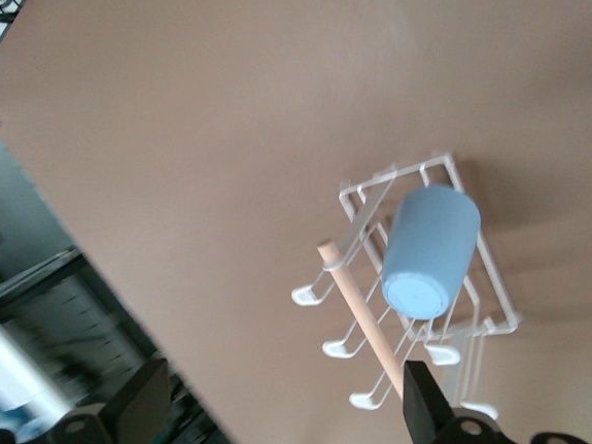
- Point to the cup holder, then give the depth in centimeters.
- (371, 204), 43 cm
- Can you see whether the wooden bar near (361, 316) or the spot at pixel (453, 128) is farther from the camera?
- the spot at pixel (453, 128)
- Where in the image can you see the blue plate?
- can't see any blue plate
